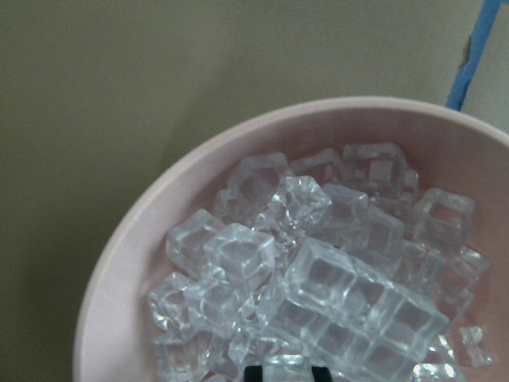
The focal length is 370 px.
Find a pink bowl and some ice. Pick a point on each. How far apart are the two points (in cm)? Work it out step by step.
Pink bowl: at (458, 154), depth ≈ 14.5 cm
Ice: at (186, 239), depth ≈ 17.1 cm
Offset in the image plane ≈ 11.8 cm
Depth offset = 17.1 - 14.5 = 2.6 cm
Straight-line distance = √(offset in the image plane² + depth offset²) = √(11.8² + 2.6²) = 12.1 cm
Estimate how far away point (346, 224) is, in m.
0.173
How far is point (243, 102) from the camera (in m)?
0.211
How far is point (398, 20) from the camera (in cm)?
20.8
